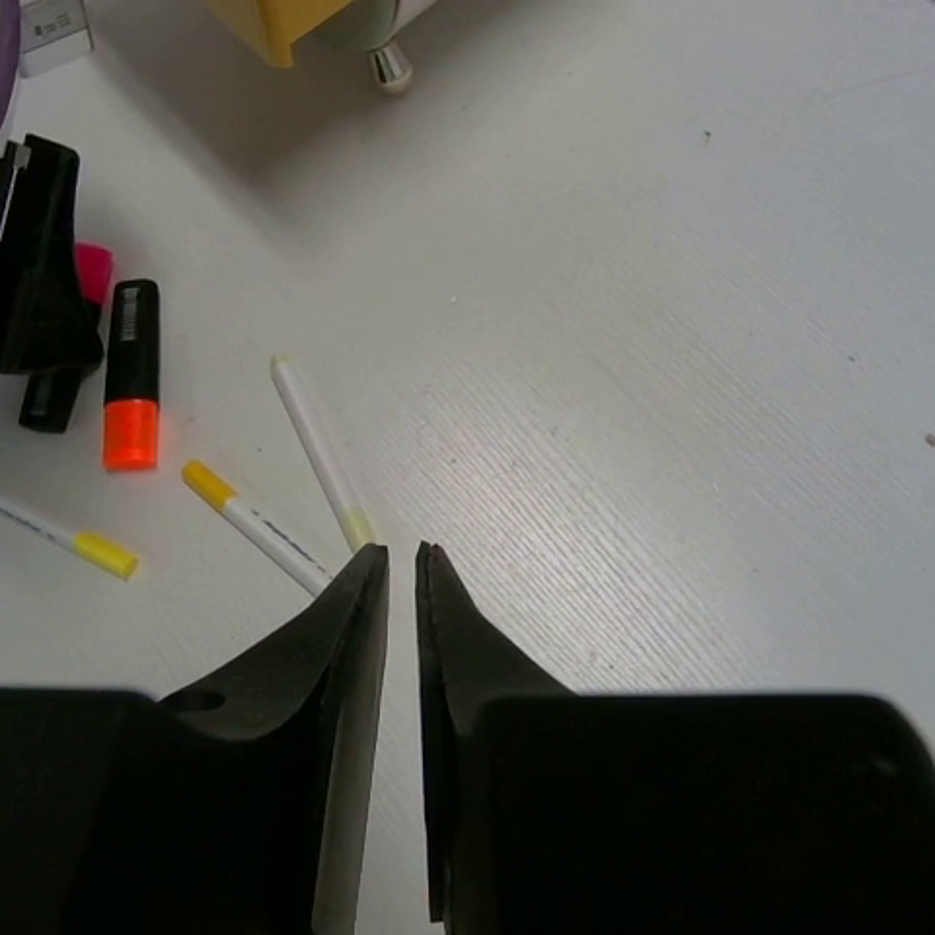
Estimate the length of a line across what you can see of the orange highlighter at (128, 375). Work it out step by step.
Real span ≈ 2.6 cm
Edge pixels: (106, 375), (158, 375)
Apparent span = 158 - 106 = 52 px
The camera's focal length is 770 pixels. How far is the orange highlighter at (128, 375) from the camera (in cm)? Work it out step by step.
Distance = focal length * real span / apparent span = 770 * 2.6 / 52 = 38.5 cm
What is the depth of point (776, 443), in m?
0.38
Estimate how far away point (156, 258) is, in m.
0.42
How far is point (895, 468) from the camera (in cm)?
37.4
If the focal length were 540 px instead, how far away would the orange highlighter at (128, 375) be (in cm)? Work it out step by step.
Distance = focal length * real span / apparent span = 540 * 2.6 / 52 = 27.0 cm
